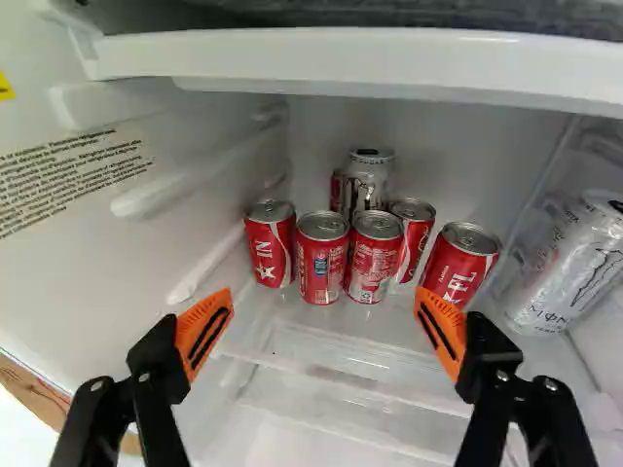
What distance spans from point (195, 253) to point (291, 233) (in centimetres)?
9.8

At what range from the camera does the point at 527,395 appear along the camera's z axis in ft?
0.33

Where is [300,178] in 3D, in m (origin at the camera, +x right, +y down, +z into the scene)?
(-0.036, -0.111, 0.393)

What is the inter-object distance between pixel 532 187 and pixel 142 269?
1.547 ft

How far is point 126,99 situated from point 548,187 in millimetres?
464

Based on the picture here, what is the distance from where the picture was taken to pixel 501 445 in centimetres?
7.9

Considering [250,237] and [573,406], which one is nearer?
[573,406]

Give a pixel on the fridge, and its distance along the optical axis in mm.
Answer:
(58, 262), 114 mm

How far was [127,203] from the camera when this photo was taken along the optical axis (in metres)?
0.14

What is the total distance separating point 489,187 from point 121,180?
1.396 ft

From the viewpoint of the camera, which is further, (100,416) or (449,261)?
(449,261)

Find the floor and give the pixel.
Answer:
(23, 443)

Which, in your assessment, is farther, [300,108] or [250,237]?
[300,108]

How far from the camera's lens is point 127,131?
0.14 meters

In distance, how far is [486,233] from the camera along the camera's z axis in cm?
23.9

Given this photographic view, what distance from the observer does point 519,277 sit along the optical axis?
25.2 cm

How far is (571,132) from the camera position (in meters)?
0.28

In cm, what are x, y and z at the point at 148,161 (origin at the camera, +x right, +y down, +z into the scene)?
(-11.5, -5.5, 15.3)

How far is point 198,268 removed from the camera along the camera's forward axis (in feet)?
0.70
